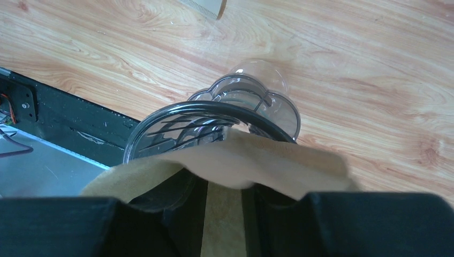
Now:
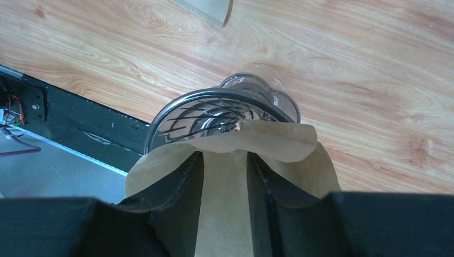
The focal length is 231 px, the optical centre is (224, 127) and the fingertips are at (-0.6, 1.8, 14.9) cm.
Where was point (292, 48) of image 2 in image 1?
[292, 42]
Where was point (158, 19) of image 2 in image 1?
[148, 11]
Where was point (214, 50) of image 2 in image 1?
[209, 45]
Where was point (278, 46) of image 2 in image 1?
[277, 39]
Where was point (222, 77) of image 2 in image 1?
[218, 73]
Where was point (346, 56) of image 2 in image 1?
[351, 50]
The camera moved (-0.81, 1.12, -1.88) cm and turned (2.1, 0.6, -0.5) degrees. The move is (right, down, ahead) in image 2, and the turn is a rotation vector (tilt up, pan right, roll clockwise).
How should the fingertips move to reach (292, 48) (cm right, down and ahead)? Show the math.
In image 1: (292, 42)
Lens distortion: small
Without the rotation = (292, 42) rotated by (-2.1, -0.6, 0.5) degrees = (289, 52)
Shift in y = 52 - 48 = 4 px, too small to triangulate
Depth by eye ≈ 29.3 cm
Right of the camera = (x - centre x) * depth / focal length = (292 - 224) * 29.3 / 231 = 8.6 cm
Down from the camera = (y - centre y) * depth / focal length = (48 - 127) * 29.3 / 231 = -10.0 cm
From the fingertips = (right, down, depth) - fingertips = (8.6, -10.0, 29.3) - (-0.6, 1.8, 14.9) = (9.2, -11.8, 14.4) cm
Would the fingertips close on that exact spot? no
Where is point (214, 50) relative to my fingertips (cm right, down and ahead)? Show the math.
In image 1: (209, 45)
Lens distortion: small
Without the rotation = (209, 45) rotated by (-2.1, -0.6, 0.5) degrees = (207, 54)
Shift in x = 207 - 214 = -7 px, too small to triangulate
Depth by eye ≈ 31.8 cm
Right of the camera = (x - centre x) * depth / focal length = (214 - 224) * 31.8 / 231 = -1.4 cm
Down from the camera = (y - centre y) * depth / focal length = (50 - 127) * 31.8 / 231 = -10.6 cm
From the fingertips = (right, down, depth) - fingertips = (-1.4, -10.6, 31.8) - (-0.6, 1.8, 14.9) = (-0.8, -12.4, 16.9) cm
Would the fingertips close on that exact spot? no
